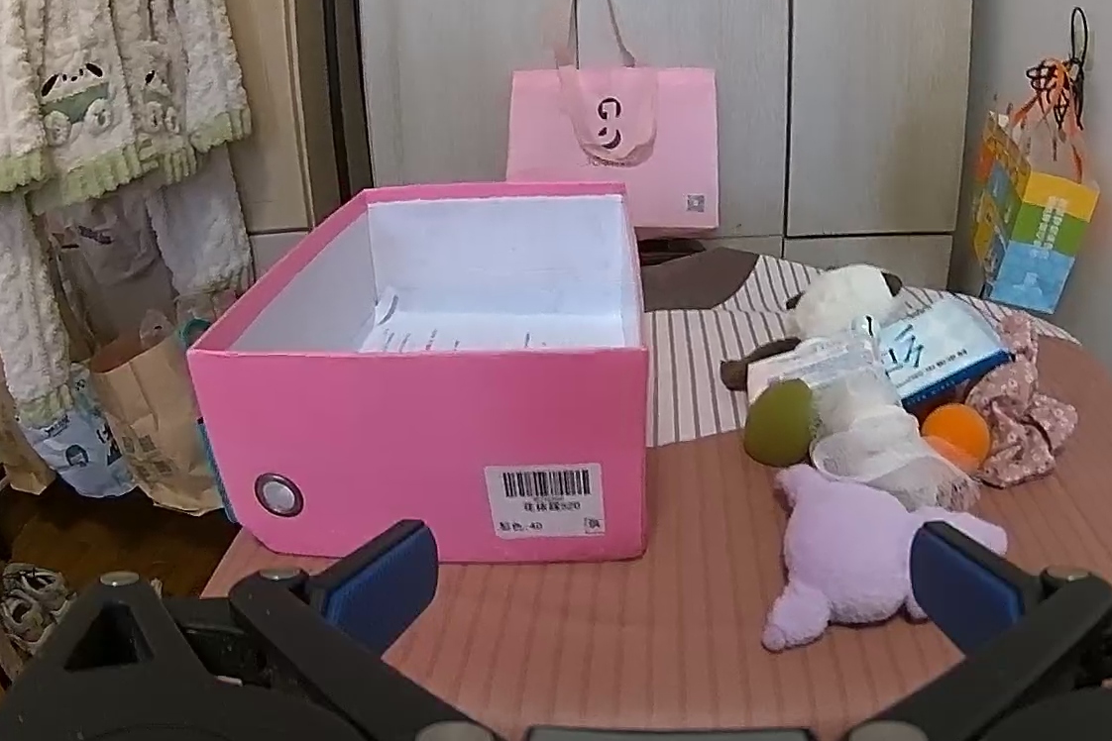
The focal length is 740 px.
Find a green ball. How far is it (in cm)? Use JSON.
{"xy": [782, 420], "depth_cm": 39.7}
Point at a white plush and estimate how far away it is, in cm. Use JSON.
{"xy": [842, 295], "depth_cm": 47.7}
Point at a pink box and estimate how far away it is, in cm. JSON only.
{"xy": [440, 358], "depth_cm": 27.9}
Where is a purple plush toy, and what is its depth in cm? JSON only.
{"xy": [847, 537], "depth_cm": 30.3}
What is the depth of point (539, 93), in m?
1.067
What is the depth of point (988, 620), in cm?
9.9
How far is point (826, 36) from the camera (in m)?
1.143
